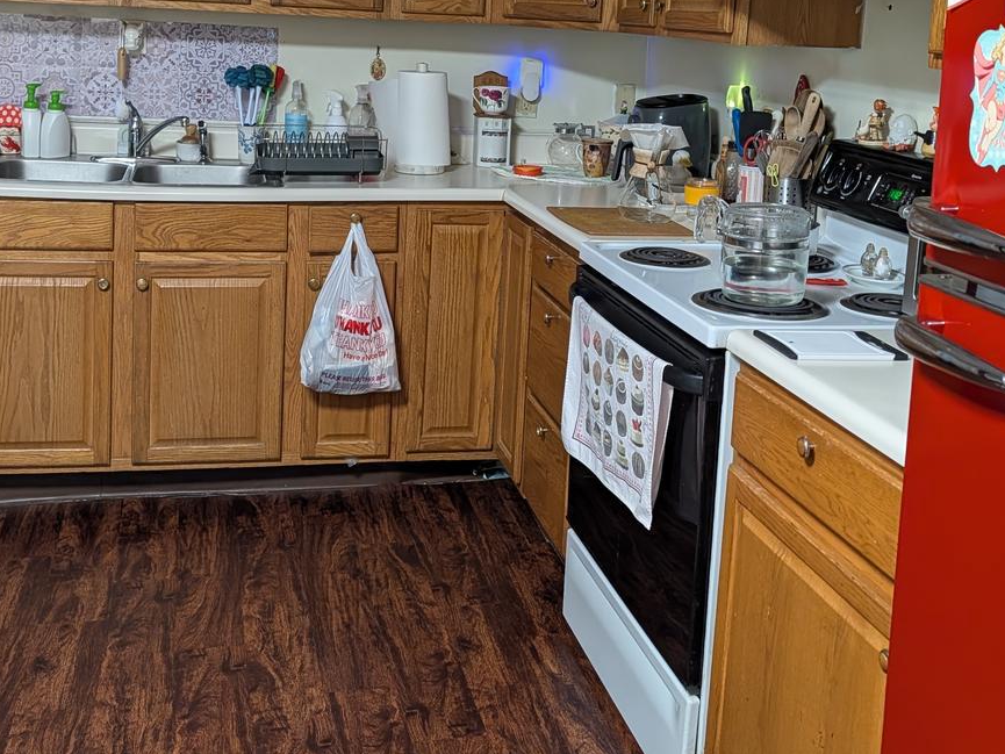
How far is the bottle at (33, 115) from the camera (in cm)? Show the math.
Edge pixels: (31, 81), (31, 158)
Physical size ≈ 23.6 cm
Apparent size = 158 − 81 = 77 px
Focal length ≈ 1240 px
Distance = focal length × physical size / apparent size = 1240 × 23.6 / 77 = 380.1 cm
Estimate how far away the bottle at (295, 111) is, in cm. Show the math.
Edge pixels: (297, 80), (297, 142)
Physical size ≈ 19.2 cm
Apparent size = 142 − 80 = 62 px
Distance = focal length × physical size / apparent size = 1240 × 19.2 / 62 = 384.0 cm
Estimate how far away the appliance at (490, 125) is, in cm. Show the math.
Edge pixels: (491, 71), (493, 167)
Physical size ≈ 31.2 cm
Apparent size = √((493 − 491)² + (167 − 71)²) = 96 px
Distance = focal length × physical size / apparent size = 1240 × 31.2 / 96 = 403.0 cm
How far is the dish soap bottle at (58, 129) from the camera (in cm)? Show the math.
Edge pixels: (56, 89), (56, 160)
Physical size ≈ 21.6 cm
Apparent size = 160 − 89 = 71 px
Distance = focal length × physical size / apparent size = 1240 × 21.6 / 71 = 377.2 cm
